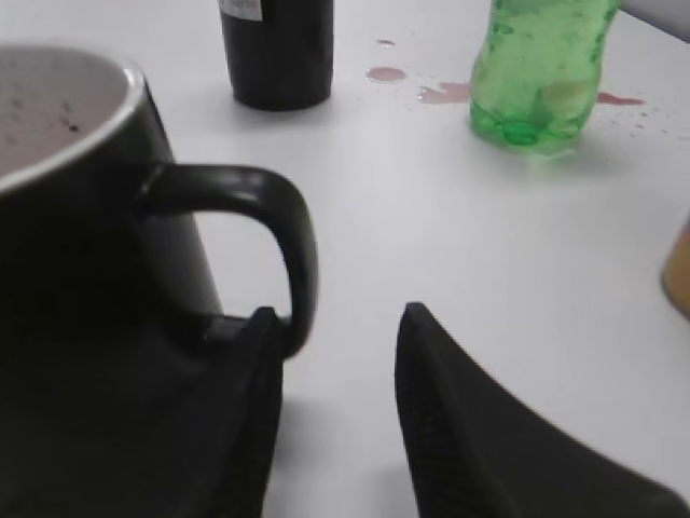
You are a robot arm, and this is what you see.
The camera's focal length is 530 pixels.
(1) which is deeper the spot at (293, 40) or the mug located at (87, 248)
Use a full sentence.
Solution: Given the spot at (293, 40) and the mug located at (87, 248), the farther one from the lens is the spot at (293, 40).
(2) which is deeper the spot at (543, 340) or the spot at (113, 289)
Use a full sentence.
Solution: Given the spot at (543, 340) and the spot at (113, 289), the farther one from the lens is the spot at (543, 340).
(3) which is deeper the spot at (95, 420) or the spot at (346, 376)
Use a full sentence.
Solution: Given the spot at (95, 420) and the spot at (346, 376), the farther one from the lens is the spot at (346, 376).
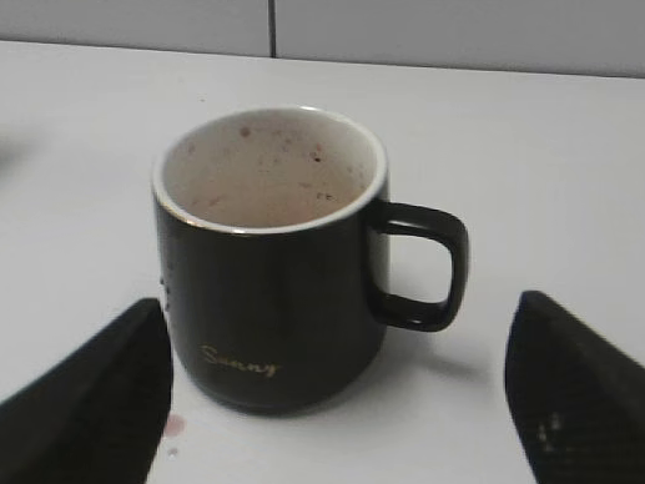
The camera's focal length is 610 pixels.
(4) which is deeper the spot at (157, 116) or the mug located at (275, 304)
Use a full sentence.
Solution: Given the spot at (157, 116) and the mug located at (275, 304), the farther one from the lens is the spot at (157, 116).
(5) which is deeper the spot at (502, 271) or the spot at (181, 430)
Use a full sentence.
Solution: Given the spot at (502, 271) and the spot at (181, 430), the farther one from the lens is the spot at (502, 271).
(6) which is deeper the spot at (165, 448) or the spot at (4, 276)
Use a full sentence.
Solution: Given the spot at (165, 448) and the spot at (4, 276), the farther one from the lens is the spot at (4, 276).
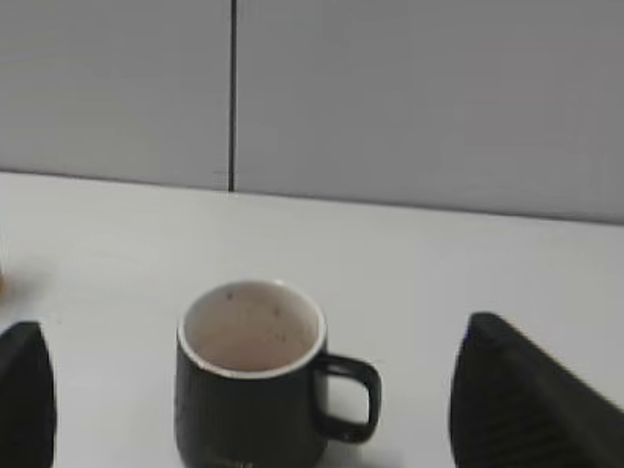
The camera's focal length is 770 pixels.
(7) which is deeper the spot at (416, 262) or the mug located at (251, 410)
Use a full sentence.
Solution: Given the spot at (416, 262) and the mug located at (251, 410), the farther one from the lens is the spot at (416, 262).
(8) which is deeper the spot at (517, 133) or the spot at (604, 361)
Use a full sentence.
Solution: Given the spot at (517, 133) and the spot at (604, 361), the farther one from the lens is the spot at (517, 133).
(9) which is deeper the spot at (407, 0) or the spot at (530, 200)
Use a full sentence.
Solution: Given the spot at (407, 0) and the spot at (530, 200), the farther one from the lens is the spot at (530, 200).
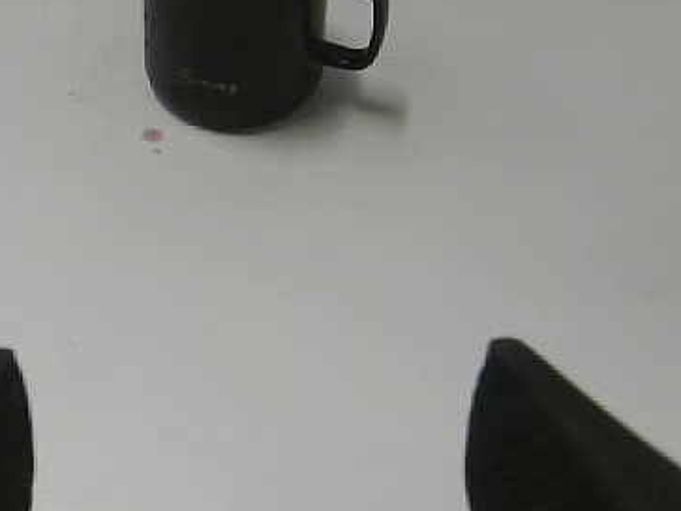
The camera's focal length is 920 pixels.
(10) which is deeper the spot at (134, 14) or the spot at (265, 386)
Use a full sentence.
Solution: Given the spot at (134, 14) and the spot at (265, 386), the farther one from the lens is the spot at (134, 14).
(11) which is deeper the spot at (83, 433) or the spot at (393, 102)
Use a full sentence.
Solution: Given the spot at (83, 433) and the spot at (393, 102), the farther one from the lens is the spot at (393, 102).
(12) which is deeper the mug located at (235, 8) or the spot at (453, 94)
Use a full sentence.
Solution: Given the mug located at (235, 8) and the spot at (453, 94), the farther one from the lens is the spot at (453, 94).
